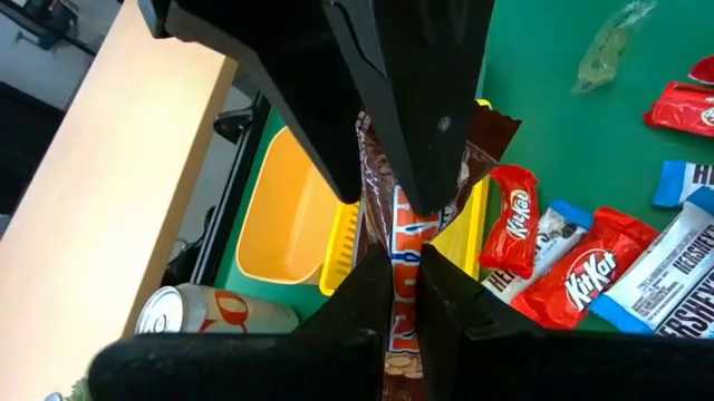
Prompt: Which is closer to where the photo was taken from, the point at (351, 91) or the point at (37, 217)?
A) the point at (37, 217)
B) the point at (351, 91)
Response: B

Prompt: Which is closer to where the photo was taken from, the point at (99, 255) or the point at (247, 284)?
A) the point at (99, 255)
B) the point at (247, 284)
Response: B

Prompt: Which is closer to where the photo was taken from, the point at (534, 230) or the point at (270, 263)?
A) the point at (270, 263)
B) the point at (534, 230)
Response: B

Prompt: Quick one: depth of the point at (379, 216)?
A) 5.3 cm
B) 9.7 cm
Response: B

